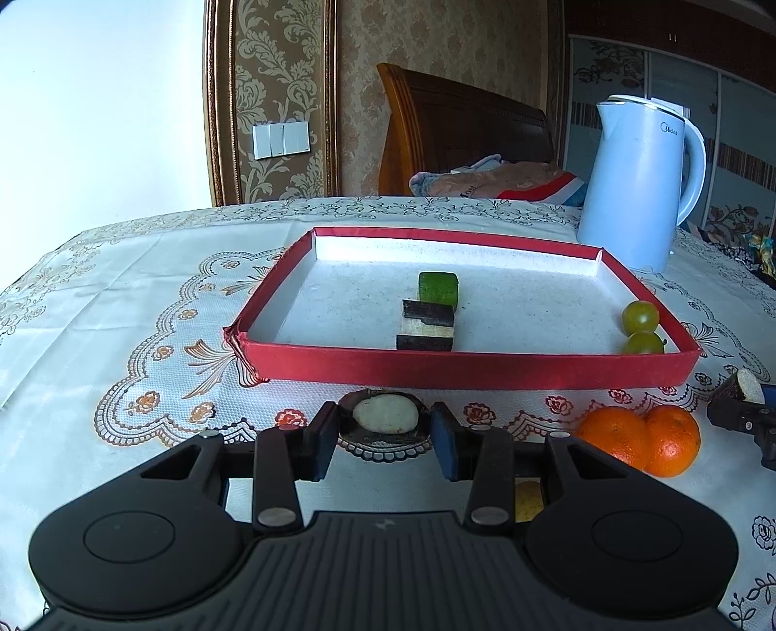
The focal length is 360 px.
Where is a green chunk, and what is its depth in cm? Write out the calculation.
Position in the image: (437, 288)
Opposite edges: (418, 289), (458, 291)
Size in the image = √((458 − 418)² + (291 − 289)²) = 40 px
Actual size ≈ 2.9 cm
Distance from the camera = focal length × actual size ÷ size in the image = 360 × 2.9 ÷ 40 = 26.1 cm
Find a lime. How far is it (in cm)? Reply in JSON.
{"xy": [639, 316], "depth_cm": 24.5}
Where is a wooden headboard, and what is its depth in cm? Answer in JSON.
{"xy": [443, 125], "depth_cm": 126.8}
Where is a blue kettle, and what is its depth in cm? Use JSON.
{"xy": [634, 207], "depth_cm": 37.5}
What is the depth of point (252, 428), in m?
0.186
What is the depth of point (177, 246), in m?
0.421
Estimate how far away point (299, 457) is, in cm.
9.8
